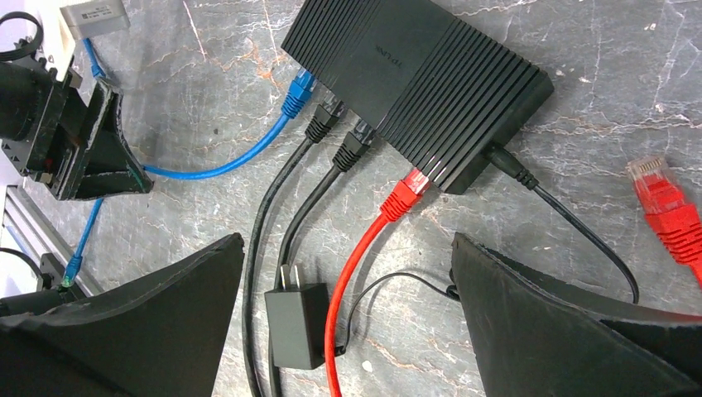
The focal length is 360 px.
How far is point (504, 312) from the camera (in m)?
0.098
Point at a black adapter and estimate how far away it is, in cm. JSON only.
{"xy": [295, 302], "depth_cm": 22.0}
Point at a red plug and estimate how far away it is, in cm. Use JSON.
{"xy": [671, 212], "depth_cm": 13.6}
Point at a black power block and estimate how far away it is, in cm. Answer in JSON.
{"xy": [439, 87], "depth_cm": 16.7}
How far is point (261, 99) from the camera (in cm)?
27.0
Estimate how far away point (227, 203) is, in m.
0.294
